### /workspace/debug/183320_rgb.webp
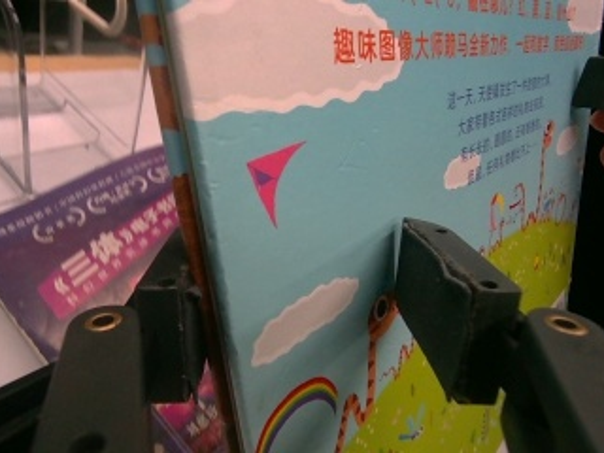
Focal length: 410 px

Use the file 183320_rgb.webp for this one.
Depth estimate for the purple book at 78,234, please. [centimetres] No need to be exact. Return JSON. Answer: {"result_cm": 22}
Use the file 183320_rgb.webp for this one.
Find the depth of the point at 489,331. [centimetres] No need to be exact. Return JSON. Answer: {"result_cm": 8}
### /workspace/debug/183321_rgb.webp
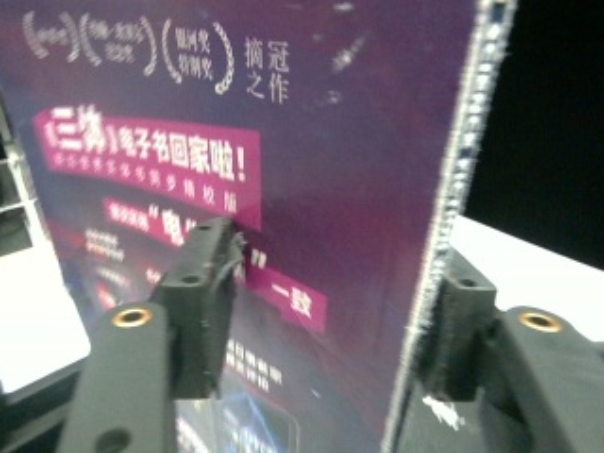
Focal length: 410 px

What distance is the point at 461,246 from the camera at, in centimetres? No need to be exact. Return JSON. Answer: {"result_cm": 47}
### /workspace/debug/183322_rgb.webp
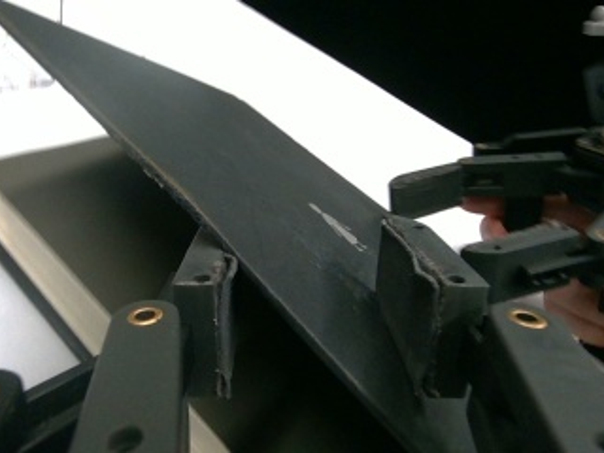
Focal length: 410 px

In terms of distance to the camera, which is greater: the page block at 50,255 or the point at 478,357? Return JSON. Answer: {"result": "page block at 50,255"}
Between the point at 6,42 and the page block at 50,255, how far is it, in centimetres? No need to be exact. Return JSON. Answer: {"result_cm": 20}
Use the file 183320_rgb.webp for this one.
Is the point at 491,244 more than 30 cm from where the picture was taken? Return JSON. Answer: {"result": false}
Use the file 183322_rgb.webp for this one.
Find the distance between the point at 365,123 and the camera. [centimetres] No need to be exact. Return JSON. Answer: {"result_cm": 39}
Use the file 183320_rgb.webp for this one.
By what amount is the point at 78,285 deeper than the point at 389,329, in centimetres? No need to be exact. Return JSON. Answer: {"result_cm": 9}
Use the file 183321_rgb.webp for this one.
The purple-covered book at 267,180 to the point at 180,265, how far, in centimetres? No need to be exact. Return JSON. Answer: {"result_cm": 4}
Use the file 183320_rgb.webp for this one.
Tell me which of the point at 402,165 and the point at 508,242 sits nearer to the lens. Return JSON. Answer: {"result": "point at 402,165"}
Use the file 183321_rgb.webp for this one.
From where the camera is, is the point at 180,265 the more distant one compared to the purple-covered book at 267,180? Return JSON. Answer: {"result": false}
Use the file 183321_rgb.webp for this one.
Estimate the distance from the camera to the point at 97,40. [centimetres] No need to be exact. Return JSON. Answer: {"result_cm": 13}
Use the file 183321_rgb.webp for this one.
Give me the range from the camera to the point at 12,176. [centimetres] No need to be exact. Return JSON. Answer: {"result_cm": 32}
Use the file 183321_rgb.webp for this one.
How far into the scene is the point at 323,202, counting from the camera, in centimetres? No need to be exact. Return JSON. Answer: {"result_cm": 10}
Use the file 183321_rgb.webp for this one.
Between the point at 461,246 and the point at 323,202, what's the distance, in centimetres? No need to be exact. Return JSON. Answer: {"result_cm": 41}
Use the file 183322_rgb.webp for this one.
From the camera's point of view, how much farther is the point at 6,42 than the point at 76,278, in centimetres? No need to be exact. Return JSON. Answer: {"result_cm": 11}
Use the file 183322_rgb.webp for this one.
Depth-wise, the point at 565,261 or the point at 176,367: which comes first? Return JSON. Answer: {"result": "point at 176,367"}
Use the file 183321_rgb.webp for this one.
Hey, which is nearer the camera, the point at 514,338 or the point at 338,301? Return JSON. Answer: {"result": "point at 514,338"}
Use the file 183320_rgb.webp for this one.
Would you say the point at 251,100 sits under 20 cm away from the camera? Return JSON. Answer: {"result": true}
